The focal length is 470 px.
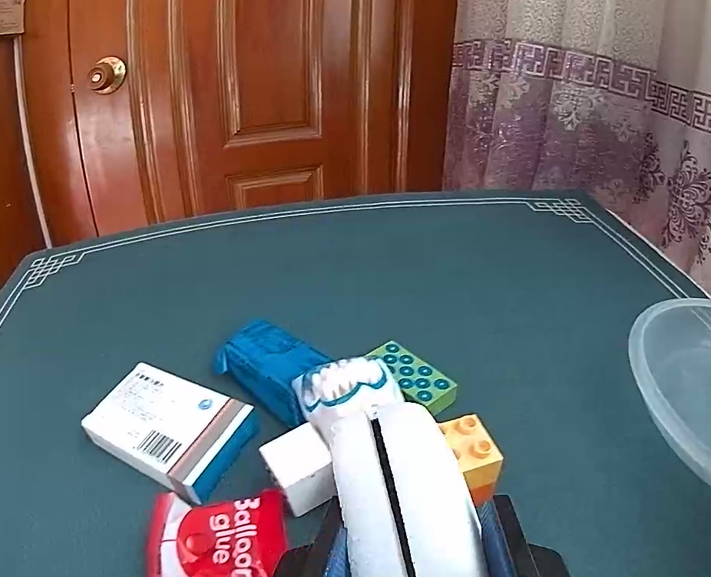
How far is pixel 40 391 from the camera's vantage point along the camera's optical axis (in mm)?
313

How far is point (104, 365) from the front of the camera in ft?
1.101

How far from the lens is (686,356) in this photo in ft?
1.016

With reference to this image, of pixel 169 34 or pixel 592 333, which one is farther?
pixel 169 34

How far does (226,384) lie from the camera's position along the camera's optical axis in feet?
1.019

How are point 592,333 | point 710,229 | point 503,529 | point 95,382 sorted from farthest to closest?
point 710,229
point 592,333
point 95,382
point 503,529

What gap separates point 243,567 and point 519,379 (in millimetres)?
218

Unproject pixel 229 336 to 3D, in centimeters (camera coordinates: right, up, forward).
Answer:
(-9.8, -3.4, 35.7)

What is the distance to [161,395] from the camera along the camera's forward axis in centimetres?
27.4

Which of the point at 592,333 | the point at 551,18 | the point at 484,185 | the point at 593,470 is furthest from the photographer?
the point at 484,185

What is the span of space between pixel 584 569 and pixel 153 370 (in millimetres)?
286

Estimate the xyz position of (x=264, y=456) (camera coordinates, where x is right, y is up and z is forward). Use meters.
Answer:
(-0.047, -0.082, 0.223)

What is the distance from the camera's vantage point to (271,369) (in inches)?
11.27

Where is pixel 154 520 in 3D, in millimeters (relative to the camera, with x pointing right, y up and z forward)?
(-103, -107, 197)

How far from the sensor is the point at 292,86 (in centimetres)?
84.1

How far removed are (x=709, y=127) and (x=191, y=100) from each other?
824 millimetres

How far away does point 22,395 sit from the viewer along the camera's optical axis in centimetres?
31.0

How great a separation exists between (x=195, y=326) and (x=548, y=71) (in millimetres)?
505

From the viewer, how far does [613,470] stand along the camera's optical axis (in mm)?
232

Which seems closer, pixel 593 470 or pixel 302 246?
pixel 593 470

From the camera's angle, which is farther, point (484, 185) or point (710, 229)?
point (484, 185)

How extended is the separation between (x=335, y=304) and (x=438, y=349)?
0.319 ft

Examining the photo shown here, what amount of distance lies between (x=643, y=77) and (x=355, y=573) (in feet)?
2.182
